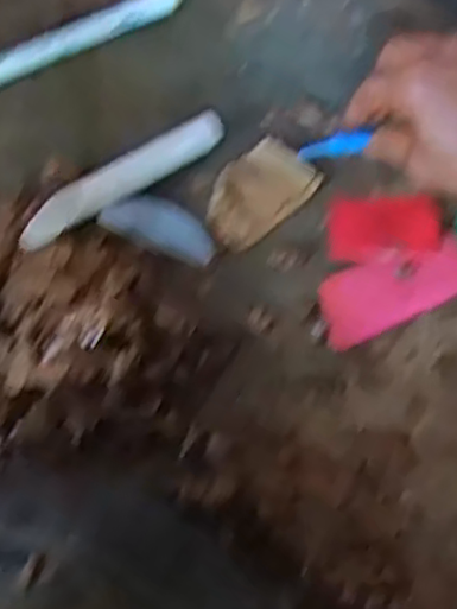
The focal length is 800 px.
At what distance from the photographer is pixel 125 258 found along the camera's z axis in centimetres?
50.5

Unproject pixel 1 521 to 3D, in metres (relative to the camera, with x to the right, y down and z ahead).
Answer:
(-0.109, 0.104, 0.376)

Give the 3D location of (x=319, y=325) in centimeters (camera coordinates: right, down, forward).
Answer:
(5.9, 1.4, 51.2)

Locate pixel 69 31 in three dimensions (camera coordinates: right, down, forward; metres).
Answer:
(-0.114, -0.196, 0.594)

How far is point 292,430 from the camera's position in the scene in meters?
0.480

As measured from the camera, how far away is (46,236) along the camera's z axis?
51.0 centimetres

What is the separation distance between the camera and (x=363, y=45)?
618 millimetres

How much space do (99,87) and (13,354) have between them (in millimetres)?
232

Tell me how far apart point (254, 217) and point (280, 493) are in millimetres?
187

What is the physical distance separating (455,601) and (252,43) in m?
0.426

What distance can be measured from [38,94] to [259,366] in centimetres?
25.8

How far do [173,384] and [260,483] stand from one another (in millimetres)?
79

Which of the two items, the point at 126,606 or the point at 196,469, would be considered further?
the point at 196,469

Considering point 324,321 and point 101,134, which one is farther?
point 101,134

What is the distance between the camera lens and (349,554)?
1.458 feet

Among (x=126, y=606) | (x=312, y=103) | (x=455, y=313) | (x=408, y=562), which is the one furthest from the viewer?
(x=312, y=103)

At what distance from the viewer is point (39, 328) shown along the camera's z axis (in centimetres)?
47.0

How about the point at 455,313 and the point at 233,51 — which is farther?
the point at 233,51

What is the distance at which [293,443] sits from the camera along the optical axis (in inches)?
18.76

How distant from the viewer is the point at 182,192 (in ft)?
1.851

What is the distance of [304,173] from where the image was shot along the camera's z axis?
0.549 meters

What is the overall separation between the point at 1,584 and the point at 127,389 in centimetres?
14.2

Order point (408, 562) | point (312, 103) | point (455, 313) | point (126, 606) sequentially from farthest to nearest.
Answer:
point (312, 103), point (455, 313), point (408, 562), point (126, 606)
